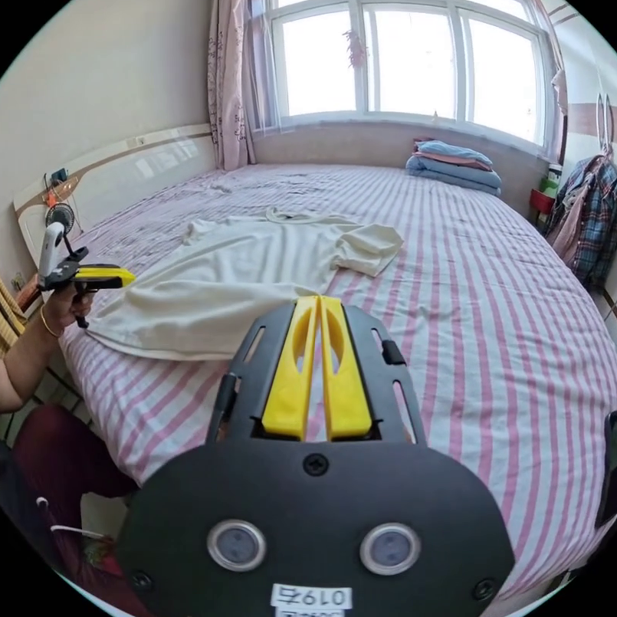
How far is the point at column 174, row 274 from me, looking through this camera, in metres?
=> Roughly 0.459 m.
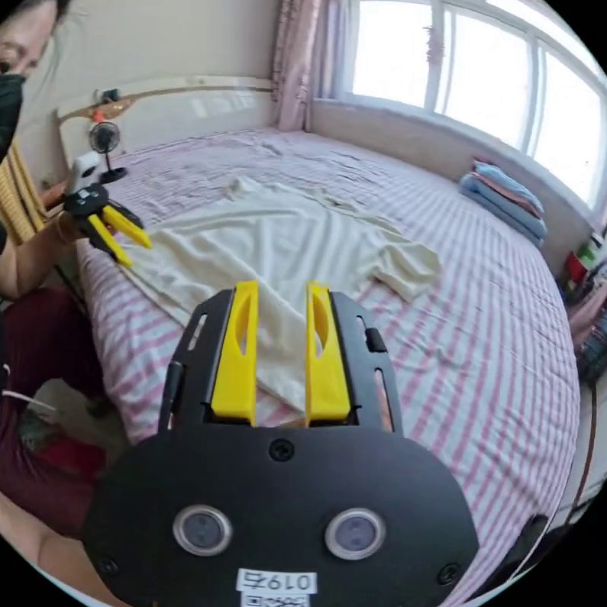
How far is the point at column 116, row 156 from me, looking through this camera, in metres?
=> Roughly 0.875 m.
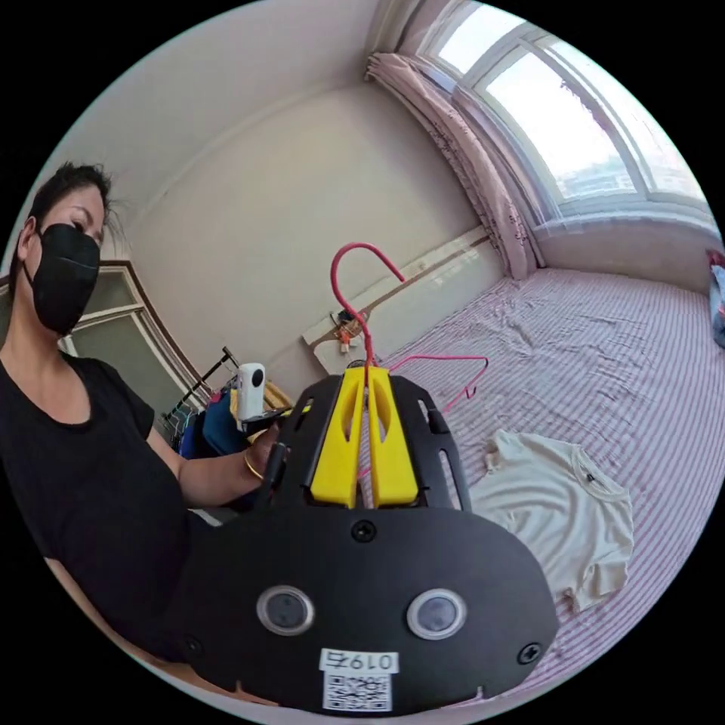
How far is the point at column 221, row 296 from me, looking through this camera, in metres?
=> Roughly 1.479 m.
